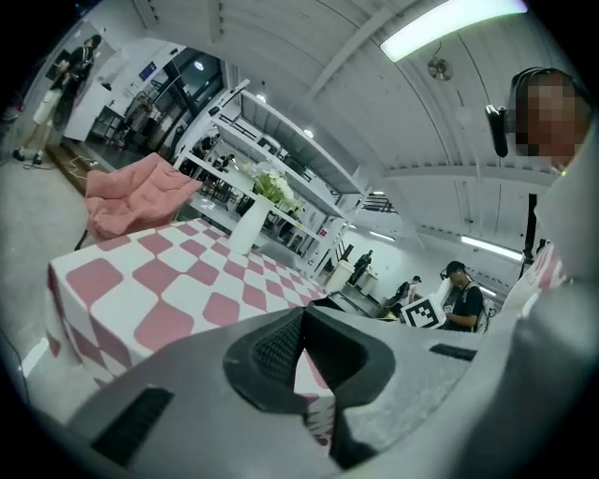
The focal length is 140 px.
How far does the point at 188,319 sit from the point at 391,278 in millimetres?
5241

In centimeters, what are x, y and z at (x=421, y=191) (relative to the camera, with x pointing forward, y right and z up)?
(221.6, 237.1, 92.6)

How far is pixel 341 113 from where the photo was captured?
181.4 cm

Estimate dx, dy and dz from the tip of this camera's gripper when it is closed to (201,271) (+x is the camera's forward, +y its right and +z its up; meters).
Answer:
(0.175, -0.241, -0.025)

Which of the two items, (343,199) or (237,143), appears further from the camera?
(343,199)

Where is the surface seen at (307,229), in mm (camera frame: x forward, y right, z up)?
(1642, 69, 99)

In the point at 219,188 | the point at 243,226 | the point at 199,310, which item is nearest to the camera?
the point at 199,310

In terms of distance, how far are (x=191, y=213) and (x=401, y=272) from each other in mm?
5536

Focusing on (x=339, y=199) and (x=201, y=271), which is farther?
(x=339, y=199)

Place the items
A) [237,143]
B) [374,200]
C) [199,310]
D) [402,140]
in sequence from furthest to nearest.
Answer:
[374,200]
[402,140]
[237,143]
[199,310]

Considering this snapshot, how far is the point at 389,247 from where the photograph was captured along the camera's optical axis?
465.0 centimetres

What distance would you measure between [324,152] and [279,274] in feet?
4.814

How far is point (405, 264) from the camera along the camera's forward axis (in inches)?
156.14

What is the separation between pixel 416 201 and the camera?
8.438 ft

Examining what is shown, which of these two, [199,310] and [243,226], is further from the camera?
[243,226]

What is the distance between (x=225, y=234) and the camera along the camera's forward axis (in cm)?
61.4

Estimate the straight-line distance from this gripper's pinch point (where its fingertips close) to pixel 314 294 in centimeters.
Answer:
53.4

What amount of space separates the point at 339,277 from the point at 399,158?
8.305ft

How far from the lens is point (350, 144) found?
212.6cm

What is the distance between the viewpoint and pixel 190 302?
0.192m

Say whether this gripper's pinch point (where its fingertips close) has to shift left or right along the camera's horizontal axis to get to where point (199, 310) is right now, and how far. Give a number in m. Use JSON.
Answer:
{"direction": "left", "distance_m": 0.180}

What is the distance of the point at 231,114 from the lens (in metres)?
4.709

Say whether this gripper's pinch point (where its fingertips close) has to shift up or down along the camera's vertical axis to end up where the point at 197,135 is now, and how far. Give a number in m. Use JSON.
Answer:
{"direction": "up", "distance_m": 1.025}

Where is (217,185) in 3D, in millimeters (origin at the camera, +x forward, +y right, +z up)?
(4480, -3022, 1892)

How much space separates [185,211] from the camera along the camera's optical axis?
167.4 cm

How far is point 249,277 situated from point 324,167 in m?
1.819

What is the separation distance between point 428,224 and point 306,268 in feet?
11.454
